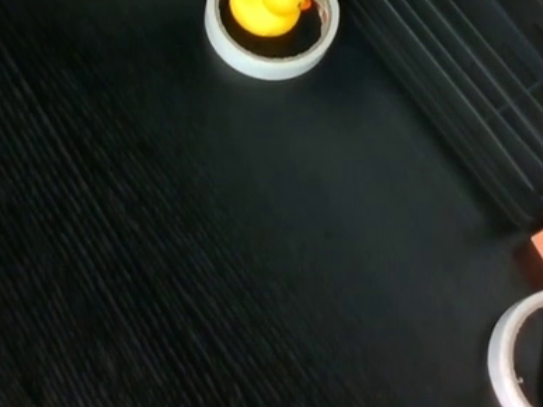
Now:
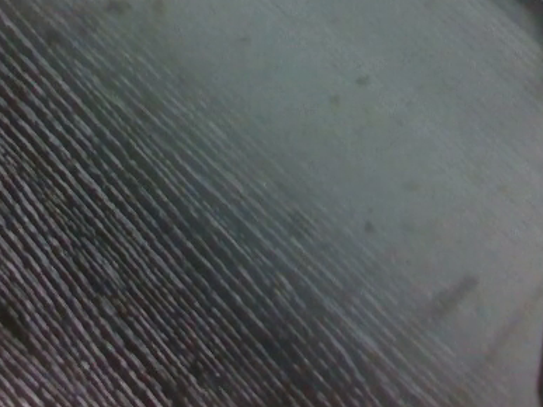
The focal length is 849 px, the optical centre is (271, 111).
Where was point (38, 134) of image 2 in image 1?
[72, 244]
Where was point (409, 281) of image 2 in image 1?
[332, 403]
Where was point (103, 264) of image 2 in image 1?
[104, 357]
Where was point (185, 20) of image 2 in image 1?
[198, 164]
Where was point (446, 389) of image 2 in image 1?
out of view
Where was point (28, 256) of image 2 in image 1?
[51, 342]
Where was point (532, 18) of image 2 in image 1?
[472, 198]
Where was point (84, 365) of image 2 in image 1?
out of view
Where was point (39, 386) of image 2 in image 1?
out of view
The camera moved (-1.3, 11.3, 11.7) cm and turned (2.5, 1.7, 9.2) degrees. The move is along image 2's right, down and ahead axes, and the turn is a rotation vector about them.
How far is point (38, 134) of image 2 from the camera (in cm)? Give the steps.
In image 1: (72, 244)
Lens distortion: small
Corrected for the turn = (72, 244) rotated by (-2.5, -1.7, -9.2) degrees = (71, 316)
Parallax in y = 316 - 134 = 182 px
Pixels from centre = 316 - 111 = 205 px
Depth = (focal length * move down - pixels from centre * move ahead) / parallax = (849 * 11.3 - 205 * 11.7) / 182 = (9593.7 - 2398.5) / 182 = 7195.2 / 182 = 39.5 cm
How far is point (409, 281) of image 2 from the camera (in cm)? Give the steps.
In image 1: (332, 403)
Lens distortion: small
Corrected for the turn = (332, 403) rotated by (-2.5, -1.7, -9.2) degrees = (357, 432)
Parallax in y = 432 - 281 = 151 px
Pixels from centre = 432 - 111 = 321 px
Depth = (focal length * move down - pixels from centre * move ahead) / parallax = (849 * 11.3 - 321 * 11.7) / 151 = (9593.7 - 3755.7) / 151 = 5838 / 151 = 38.7 cm
